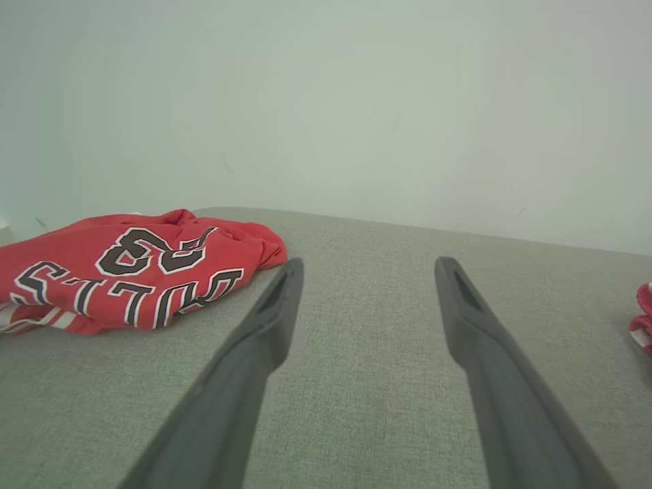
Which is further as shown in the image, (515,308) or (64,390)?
(515,308)

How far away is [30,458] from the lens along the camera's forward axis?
19.1 cm

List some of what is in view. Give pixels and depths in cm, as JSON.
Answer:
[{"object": "jersey", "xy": [119, 264], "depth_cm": 29.5}]

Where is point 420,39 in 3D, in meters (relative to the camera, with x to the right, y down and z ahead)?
(0.152, -0.331, 0.521)

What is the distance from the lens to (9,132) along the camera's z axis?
2.348 ft

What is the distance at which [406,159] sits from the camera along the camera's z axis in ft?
1.963

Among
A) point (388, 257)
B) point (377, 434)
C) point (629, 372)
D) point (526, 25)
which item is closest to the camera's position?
point (377, 434)

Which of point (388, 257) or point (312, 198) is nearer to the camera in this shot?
point (388, 257)

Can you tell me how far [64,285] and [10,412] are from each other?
0.283ft

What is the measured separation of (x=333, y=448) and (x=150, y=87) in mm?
675

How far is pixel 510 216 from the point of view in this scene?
23.82 inches

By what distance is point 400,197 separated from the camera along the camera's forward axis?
0.628m

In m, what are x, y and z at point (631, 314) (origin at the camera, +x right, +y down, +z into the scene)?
(0.308, 0.070, 0.289)

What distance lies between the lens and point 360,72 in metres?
0.557

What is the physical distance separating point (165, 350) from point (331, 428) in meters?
0.140

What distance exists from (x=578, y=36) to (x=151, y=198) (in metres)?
0.829

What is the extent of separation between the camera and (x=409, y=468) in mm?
179

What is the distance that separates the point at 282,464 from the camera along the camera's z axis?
18.5 centimetres
